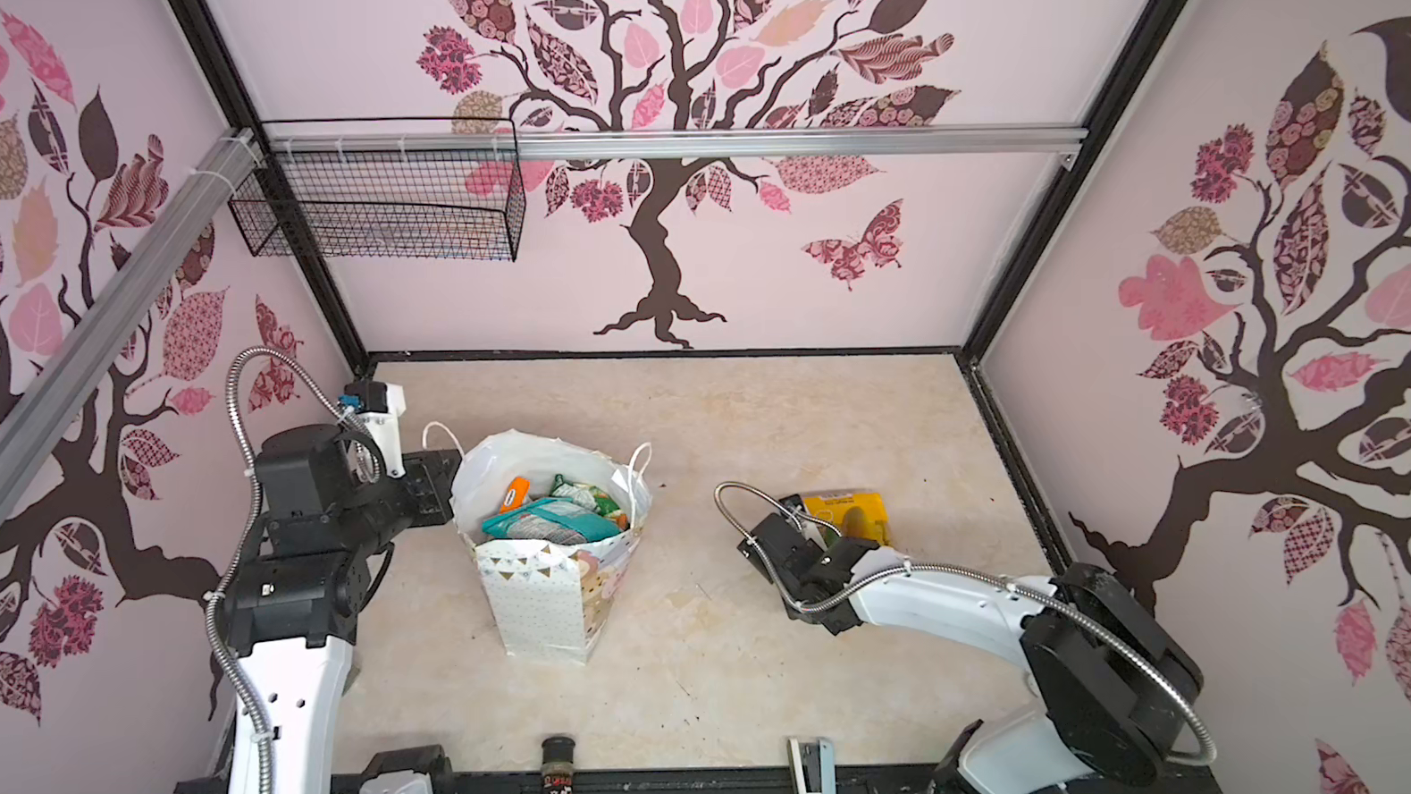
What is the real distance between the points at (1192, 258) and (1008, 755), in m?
0.64
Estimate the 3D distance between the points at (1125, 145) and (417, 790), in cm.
120.5
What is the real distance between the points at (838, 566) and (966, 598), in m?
0.14
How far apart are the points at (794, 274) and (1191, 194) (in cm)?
54.4
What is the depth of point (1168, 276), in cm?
82.9
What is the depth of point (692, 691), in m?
0.85
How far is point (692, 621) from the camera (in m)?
0.91
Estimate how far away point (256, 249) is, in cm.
88.1
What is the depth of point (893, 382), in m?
1.20
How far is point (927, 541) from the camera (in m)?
0.97
